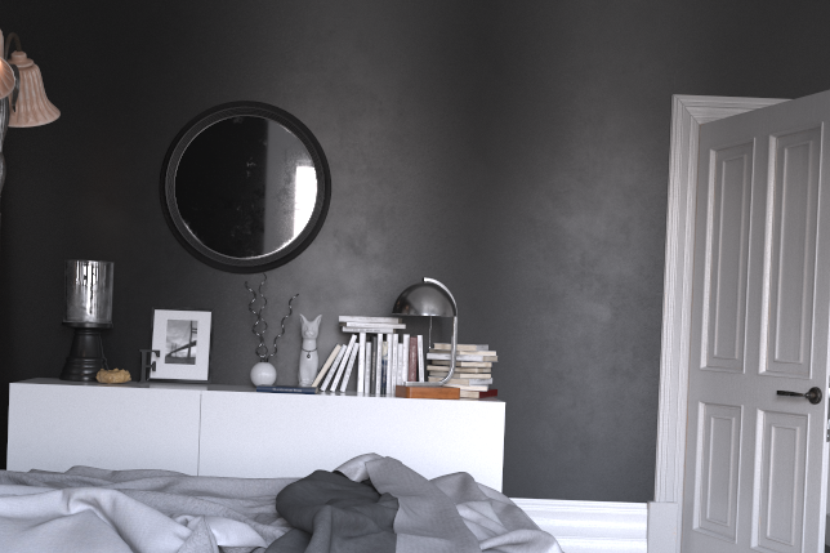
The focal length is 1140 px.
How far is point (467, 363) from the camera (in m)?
5.909
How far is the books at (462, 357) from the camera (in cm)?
592.8
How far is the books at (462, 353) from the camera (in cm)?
594.8
